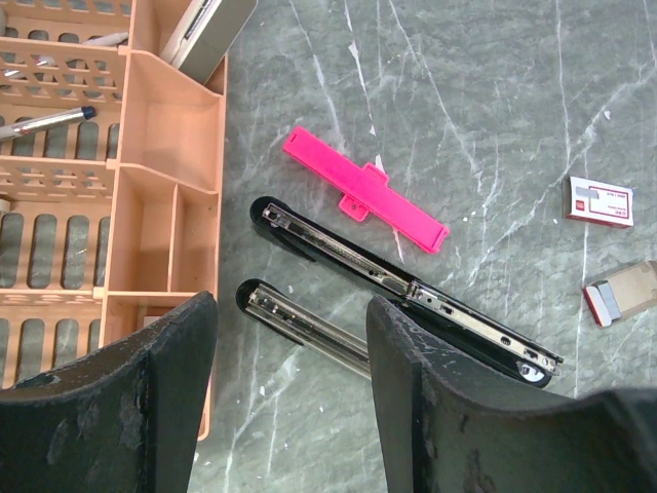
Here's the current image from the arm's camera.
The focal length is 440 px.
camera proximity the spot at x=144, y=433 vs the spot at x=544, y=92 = The spot at x=144, y=433
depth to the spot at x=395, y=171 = 406 millimeters
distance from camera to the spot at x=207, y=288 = 330 millimeters
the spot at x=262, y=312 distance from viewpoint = 331 millimeters
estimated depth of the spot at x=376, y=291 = 364 millimeters
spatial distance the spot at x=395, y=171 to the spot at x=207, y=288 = 197 millimeters
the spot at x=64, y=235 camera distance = 331 millimeters
